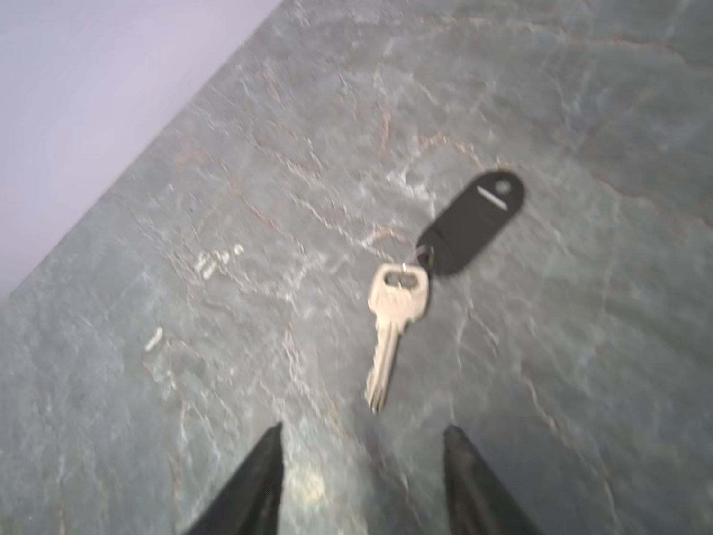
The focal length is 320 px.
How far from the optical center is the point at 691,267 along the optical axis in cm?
9.3

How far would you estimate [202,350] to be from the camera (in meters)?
0.166

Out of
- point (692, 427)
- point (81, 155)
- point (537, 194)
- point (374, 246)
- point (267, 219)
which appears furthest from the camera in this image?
point (81, 155)

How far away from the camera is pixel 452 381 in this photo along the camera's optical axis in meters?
0.110

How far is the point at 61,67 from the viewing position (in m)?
0.269

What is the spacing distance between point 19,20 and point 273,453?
352mm

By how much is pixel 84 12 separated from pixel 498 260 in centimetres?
35.7

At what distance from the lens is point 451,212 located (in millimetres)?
129

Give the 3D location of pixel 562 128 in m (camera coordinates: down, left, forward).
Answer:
(-0.051, -0.081, 0.123)

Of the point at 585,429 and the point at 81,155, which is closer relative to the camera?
the point at 585,429

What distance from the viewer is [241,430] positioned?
0.140 metres

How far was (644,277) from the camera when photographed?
0.317ft

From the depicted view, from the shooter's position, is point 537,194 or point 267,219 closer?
point 537,194

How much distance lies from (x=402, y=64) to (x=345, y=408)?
0.165 m

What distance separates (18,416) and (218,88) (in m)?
0.256

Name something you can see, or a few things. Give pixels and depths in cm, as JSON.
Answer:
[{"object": "black oval tag", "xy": [469, 221], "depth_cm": 12.5}, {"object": "silver key", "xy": [392, 324], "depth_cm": 12.5}]

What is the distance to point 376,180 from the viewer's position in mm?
154

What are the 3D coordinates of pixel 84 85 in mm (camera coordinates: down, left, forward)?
(-150, 239, 283)
